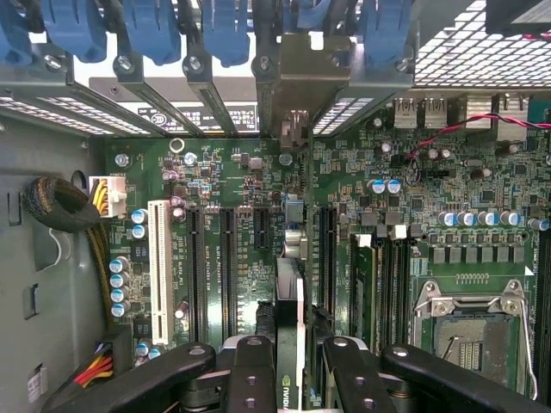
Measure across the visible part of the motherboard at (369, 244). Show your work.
Real size ≈ 27.6 cm
Edge pixels: (110, 224), (540, 258)
Size in pixels = sqrt((540 - 110)^2 + (258 - 224)^2) = 431 px
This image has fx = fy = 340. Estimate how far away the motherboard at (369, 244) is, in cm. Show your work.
Distance = focal length * real size / size in pixels = 340 * 27.6 / 431 = 21.8 cm
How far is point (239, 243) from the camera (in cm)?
21.2
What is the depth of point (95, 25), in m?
0.087
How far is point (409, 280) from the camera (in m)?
0.216
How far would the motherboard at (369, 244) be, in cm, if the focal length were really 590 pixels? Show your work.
Distance = focal length * real size / size in pixels = 590 * 27.6 / 431 = 37.8 cm
